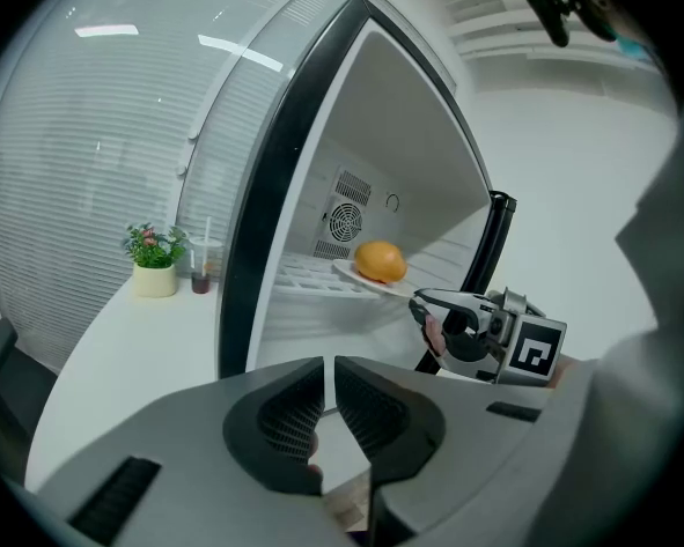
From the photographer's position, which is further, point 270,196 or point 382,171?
point 382,171

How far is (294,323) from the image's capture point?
0.383 m

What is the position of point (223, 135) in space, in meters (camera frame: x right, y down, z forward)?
(-0.347, -0.411, 0.371)

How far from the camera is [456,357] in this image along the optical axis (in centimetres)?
15.1

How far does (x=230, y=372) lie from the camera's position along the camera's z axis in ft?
0.362

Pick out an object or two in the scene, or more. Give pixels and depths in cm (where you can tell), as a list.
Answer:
- white counter [102,342]
- small potted plant [152,256]
- cup [200,265]: 40.8 cm

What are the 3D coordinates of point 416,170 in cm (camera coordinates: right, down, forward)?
(14.4, -19.7, 29.5)

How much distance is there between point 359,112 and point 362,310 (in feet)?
1.516

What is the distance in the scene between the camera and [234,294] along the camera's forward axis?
0.093m

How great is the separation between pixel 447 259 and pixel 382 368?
34.7 centimetres

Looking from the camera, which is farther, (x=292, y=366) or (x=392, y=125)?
(x=392, y=125)

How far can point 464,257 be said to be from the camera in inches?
12.85

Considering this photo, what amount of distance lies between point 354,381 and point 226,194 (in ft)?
1.950

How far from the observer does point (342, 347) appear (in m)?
0.375

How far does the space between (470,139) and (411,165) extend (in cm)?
12.3

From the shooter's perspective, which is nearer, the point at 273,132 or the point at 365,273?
the point at 273,132

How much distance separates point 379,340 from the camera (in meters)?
0.449

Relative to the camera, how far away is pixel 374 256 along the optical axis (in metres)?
0.263
